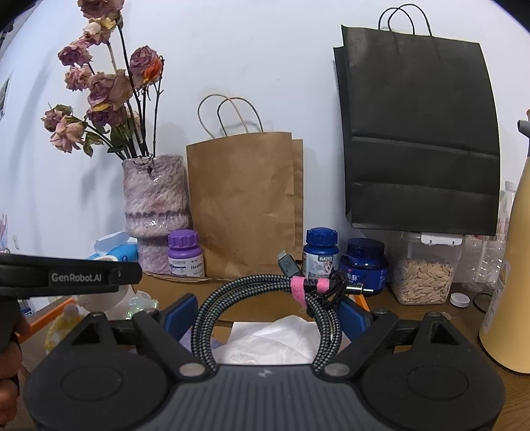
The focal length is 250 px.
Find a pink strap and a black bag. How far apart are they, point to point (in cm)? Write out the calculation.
Pink strap: at (297, 281), depth ≈ 14.5 cm
Black bag: at (422, 154), depth ≈ 27.5 cm
Gap in the image plane ≈ 24.2 cm
Depth gap = 27.5 - 14.5 = 13.0 cm
Distance = √(gap in the image plane² + depth gap²) = √(24.2² + 13.0²) = 27.5 cm
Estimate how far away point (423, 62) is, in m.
0.237
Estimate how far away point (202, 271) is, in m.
0.417
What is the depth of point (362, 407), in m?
0.041
